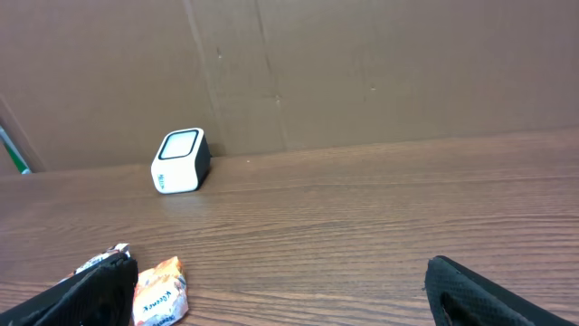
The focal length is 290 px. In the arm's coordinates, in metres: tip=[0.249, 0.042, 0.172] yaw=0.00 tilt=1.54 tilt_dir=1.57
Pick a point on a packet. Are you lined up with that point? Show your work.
Packet: pixel (159, 300)
Going straight down, the gripper lands: below the image
Error right in the image ~ -0.159 m
Error up in the image ~ 0.133 m
Image right, in the arm's axes = (cos(yaw), sin(yaw)) = (cos(0.00), sin(0.00)) = (1.000, 0.000)
Image up, in the arm's axes = (-sin(yaw), cos(yaw)) = (0.000, 1.000)
Move = error right * image right + error up * image up = -0.159 * (1.000, 0.000) + 0.133 * (0.000, 1.000) = (-0.159, 0.133) m
New position = tip + move = (0.249, 0.042) + (-0.159, 0.133) = (0.090, 0.175) m
Distance to move = sqrt((-0.159)**2 + 0.133**2) = 0.207 m
Lined up (within 0.02 m)? 0.207 >= 0.02, so no
